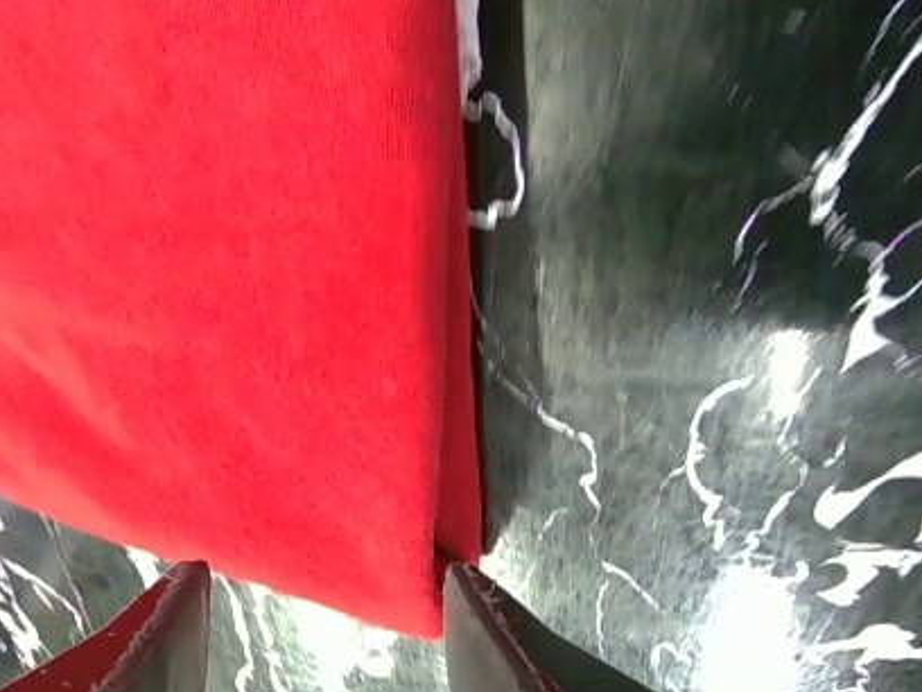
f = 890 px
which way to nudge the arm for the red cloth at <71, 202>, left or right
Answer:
Left.
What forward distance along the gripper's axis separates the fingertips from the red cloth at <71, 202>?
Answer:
3.1 inches.
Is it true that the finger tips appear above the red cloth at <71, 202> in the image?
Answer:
No.
